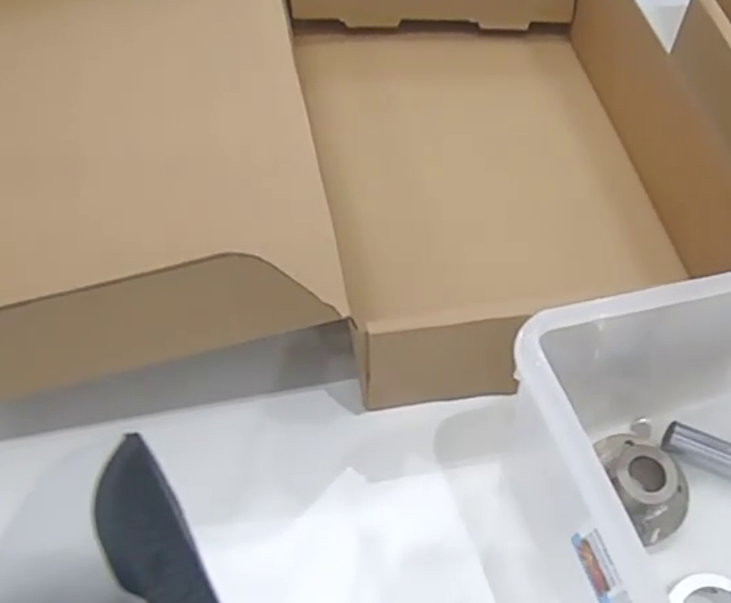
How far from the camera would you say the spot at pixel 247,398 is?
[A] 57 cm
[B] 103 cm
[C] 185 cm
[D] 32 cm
[D]

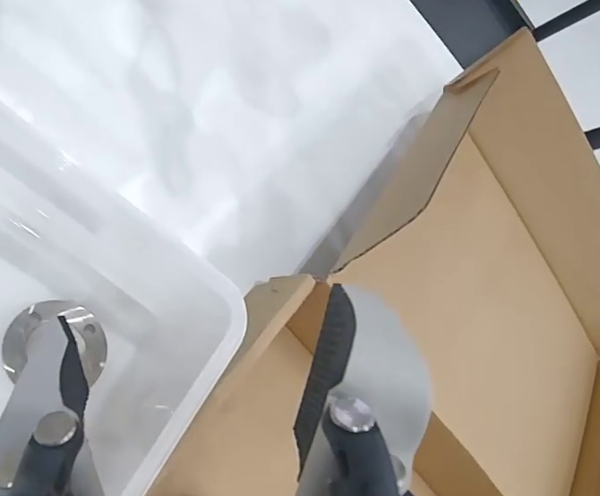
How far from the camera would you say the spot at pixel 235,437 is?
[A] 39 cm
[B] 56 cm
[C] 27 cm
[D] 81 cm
[C]

